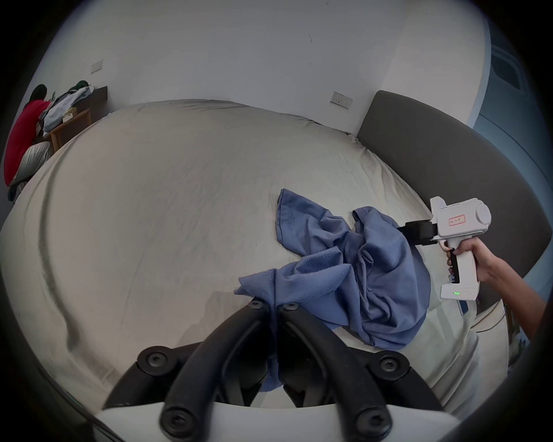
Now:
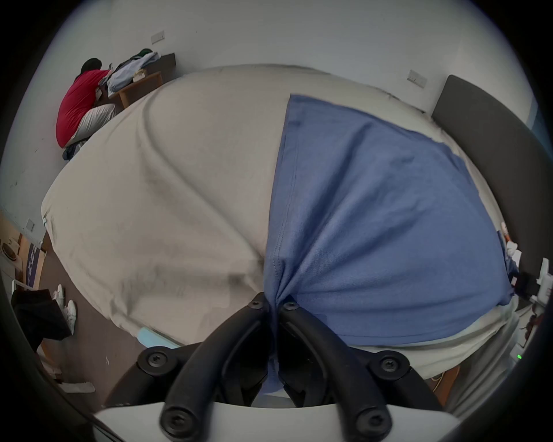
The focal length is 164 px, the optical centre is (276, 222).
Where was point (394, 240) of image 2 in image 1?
hidden
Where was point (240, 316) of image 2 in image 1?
on the gripper
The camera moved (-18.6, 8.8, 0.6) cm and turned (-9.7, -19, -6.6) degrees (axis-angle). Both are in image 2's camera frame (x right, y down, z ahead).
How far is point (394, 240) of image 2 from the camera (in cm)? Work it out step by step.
Match in image 1: hidden, so can't triangulate
Depth by eye ≈ 16.9 cm
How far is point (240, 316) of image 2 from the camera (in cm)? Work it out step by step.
Match in image 1: it moves with the camera, so can't triangulate
Depth by eye ≈ 8.2 cm
